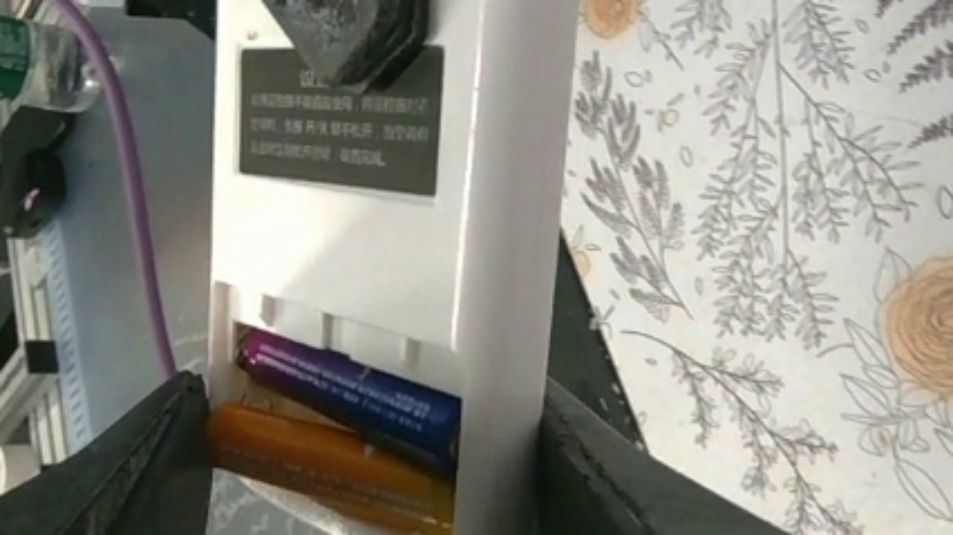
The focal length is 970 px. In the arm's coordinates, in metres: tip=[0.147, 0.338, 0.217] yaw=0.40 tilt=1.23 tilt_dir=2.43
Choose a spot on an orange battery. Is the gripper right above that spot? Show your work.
Orange battery: at (282, 451)
Spot straight below the gripper: (361, 385)
Error right in the picture ≈ 0.010 m, after correcting for the viewing angle (in raw pixels, the point is left of the landing spot)
Error up in the picture ≈ -0.009 m
Picture right, in the arm's axes = (cos(yaw), sin(yaw)) = (cos(0.40), sin(0.40)) = (0.921, 0.389)
Picture up, in the arm's axes = (-sin(yaw), cos(yaw)) = (-0.389, 0.921)
Move = error right × picture right + error up × picture up = 0.010 × (0.921, 0.389) + (-0.009) × (-0.389, 0.921) = (0.013, -0.004) m
New position = tip + move = (0.147, 0.338) + (0.013, -0.004) = (0.160, 0.334) m
Length of the move = √(0.013² + (-0.004)²) = 0.014 m
Lined up (within 0.02 m)? 0.014 < 0.02, so yes
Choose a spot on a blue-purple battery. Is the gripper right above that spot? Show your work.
Blue-purple battery: at (394, 410)
Spot straight below the gripper: (361, 385)
Error right in the picture ≈ 0.028 m
Error up in the picture ≈ -0.003 m
Picture right, in the arm's axes = (cos(yaw), sin(yaw)) = (cos(0.40), sin(0.40)) = (0.921, 0.389)
Picture up, in the arm's axes = (-sin(yaw), cos(yaw)) = (-0.389, 0.921)
Move = error right × picture right + error up × picture up = 0.028 × (0.921, 0.389) + (-0.003) × (-0.389, 0.921) = (0.027, 0.008) m
New position = tip + move = (0.147, 0.338) + (0.027, 0.008) = (0.174, 0.346) m
Length of the move = √(0.027² + 0.008²) = 0.028 m
Lined up (within 0.02 m)? 0.028 ≥ 0.02, so no
